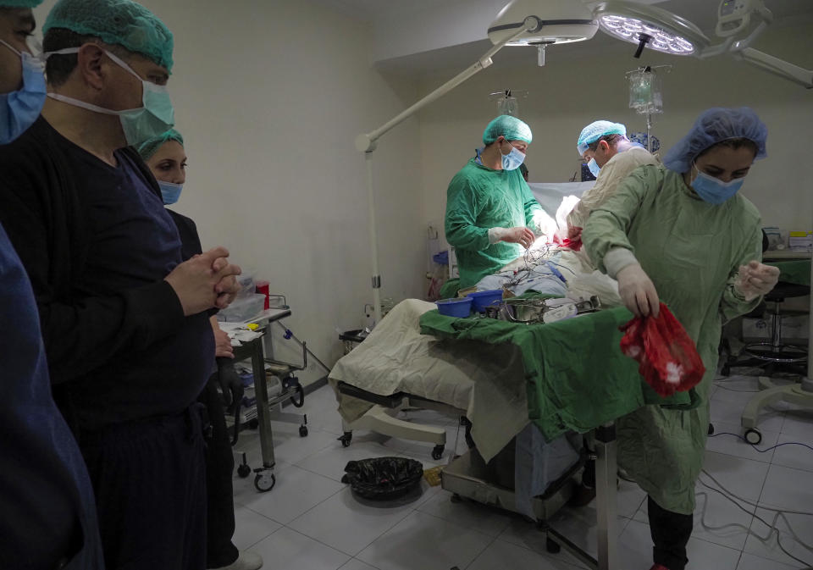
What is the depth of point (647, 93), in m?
3.148
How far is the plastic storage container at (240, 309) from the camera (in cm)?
293.9
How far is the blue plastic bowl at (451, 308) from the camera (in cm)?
178.0
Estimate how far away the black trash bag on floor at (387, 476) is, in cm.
254.9
